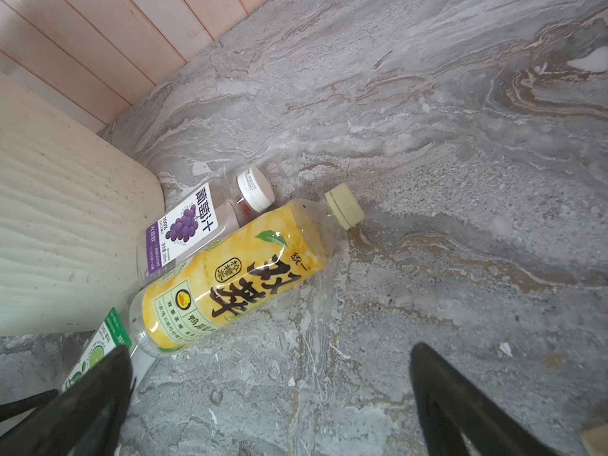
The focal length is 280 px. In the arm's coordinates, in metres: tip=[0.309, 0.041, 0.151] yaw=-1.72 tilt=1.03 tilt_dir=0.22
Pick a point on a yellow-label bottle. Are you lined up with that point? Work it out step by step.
Yellow-label bottle: at (235, 274)
Spot straight below the gripper: (365, 352)
Error right in the picture ≈ -0.073 m
Error up in the picture ≈ 0.050 m
Picture right, in the arm's axes = (cos(yaw), sin(yaw)) = (cos(-1.72), sin(-1.72)) = (-0.149, -0.989)
Picture up, in the arm's axes = (-sin(yaw), cos(yaw)) = (0.989, -0.149)
Move = error right × picture right + error up × picture up = -0.073 × (-0.149, -0.989) + 0.050 × (0.989, -0.149) = (0.060, 0.065) m
New position = tip + move = (0.309, 0.041) + (0.060, 0.065) = (0.369, 0.106) m
Length of the move = √(0.060² + 0.065²) = 0.088 m
Lined up (within 0.02 m)? 0.088 ≥ 0.02, so no
